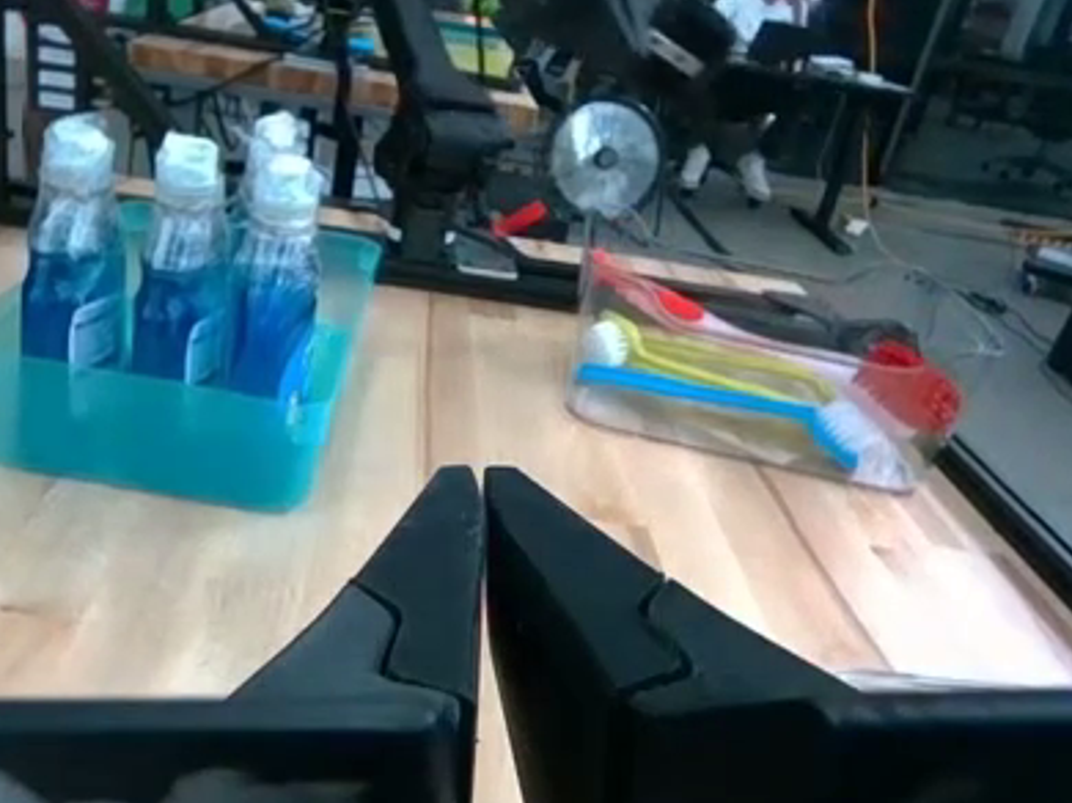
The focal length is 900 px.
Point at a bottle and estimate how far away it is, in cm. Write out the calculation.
Position in the image: (182, 290)
Edges: (178, 377), (193, 138)
Size in pixels = √((193 − 178)² + (377 − 138)²) = 239 px
True size ≈ 10.9 cm
Depth = focal length × true size ÷ size in pixels = 900 × 10.9 ÷ 239 = 41.0 cm
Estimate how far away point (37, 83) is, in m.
0.761
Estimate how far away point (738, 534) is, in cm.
49.3
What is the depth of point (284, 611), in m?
0.390
